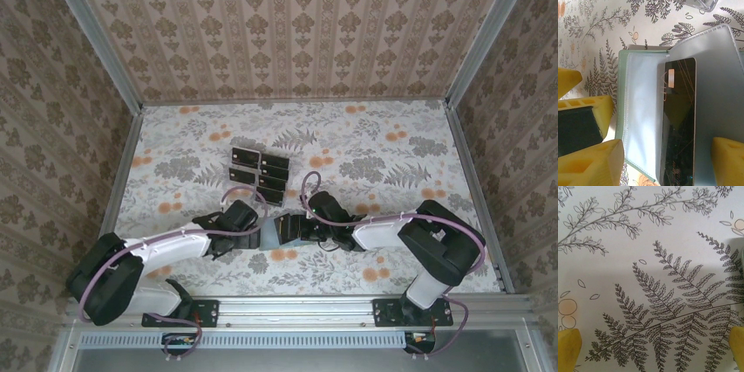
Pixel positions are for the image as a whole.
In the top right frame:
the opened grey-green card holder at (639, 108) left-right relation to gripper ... Left
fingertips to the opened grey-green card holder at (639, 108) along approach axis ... 0.05 m
